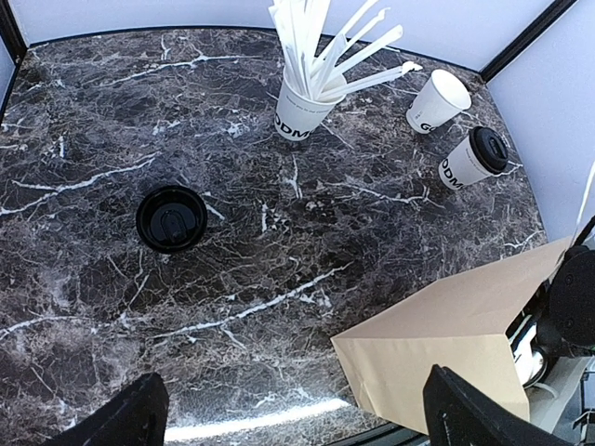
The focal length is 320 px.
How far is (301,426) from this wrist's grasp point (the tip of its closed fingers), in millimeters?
328

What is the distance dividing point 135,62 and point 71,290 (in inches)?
14.80

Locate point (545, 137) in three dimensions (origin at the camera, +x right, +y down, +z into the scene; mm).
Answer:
(676, -229, 634)

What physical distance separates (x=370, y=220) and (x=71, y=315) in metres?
0.434

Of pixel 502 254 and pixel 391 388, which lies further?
pixel 502 254

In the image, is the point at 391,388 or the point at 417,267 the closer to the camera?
the point at 391,388

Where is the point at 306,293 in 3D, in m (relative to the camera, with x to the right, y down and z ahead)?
(0.021, 0.089, 0.409)

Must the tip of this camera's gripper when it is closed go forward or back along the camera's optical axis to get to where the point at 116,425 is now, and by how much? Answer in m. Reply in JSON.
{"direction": "back", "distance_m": 0.031}

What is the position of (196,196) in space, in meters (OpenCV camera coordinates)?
(-0.116, -0.035, 0.387)

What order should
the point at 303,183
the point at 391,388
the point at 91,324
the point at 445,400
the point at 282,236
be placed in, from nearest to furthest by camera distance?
the point at 445,400 → the point at 391,388 → the point at 91,324 → the point at 282,236 → the point at 303,183

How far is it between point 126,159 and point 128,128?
0.052 m

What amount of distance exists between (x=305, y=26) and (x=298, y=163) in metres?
0.198

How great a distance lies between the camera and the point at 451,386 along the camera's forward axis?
7.5cm

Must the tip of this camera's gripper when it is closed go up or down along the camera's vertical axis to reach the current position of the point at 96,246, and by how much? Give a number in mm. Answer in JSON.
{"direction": "up", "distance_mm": 26}

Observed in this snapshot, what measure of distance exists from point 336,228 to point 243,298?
0.164 m

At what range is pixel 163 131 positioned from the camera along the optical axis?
0.425 m

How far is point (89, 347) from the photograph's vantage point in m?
0.314

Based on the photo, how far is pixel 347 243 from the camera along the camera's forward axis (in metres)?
0.447

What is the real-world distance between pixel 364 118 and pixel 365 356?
1.299 feet

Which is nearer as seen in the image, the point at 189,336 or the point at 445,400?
the point at 445,400

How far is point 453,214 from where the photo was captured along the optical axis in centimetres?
52.4

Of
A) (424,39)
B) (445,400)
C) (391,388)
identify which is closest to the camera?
(445,400)

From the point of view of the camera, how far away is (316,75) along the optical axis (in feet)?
1.358

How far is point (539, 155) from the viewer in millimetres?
661

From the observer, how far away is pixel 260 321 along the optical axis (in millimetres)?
382

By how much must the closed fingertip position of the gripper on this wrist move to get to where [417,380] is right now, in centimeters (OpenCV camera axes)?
(11.2, 8.6, 15.5)

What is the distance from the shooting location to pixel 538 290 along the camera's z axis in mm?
213
